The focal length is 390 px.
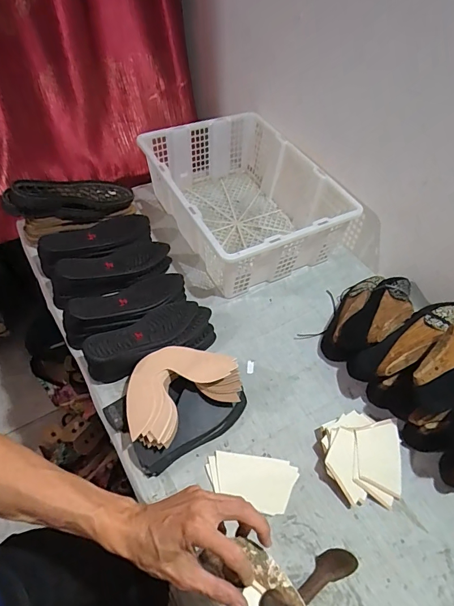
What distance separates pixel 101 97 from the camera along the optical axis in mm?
1056

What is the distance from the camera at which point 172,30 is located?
1047 millimetres

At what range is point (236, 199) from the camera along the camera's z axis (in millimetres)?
1064

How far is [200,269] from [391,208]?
43.5cm

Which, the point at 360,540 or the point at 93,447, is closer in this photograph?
the point at 360,540

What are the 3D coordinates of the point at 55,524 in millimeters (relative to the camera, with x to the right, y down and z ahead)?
(-169, 218, 389)

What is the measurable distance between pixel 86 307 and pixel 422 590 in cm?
69.5

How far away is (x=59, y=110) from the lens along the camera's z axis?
1.009 meters

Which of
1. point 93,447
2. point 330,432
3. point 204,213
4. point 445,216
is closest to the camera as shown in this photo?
point 330,432

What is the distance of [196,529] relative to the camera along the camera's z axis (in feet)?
1.247

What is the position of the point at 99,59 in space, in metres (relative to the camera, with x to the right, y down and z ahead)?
(-0.327, -0.622, 1.009)

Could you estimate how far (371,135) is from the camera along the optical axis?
82.9 cm

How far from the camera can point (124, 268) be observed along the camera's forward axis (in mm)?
836

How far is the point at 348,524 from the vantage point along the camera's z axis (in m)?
0.604

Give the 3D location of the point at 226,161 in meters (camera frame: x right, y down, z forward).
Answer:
(-0.002, -0.399, 1.111)

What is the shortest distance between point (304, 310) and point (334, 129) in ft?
1.352

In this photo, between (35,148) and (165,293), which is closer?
(165,293)

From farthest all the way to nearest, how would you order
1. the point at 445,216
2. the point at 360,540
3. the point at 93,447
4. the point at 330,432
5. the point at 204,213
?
the point at 93,447 → the point at 204,213 → the point at 445,216 → the point at 330,432 → the point at 360,540

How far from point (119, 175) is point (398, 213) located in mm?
784

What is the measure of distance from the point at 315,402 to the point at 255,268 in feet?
0.986

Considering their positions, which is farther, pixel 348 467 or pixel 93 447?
pixel 93 447

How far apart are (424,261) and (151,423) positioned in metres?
0.650

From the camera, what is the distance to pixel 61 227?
0.918 meters
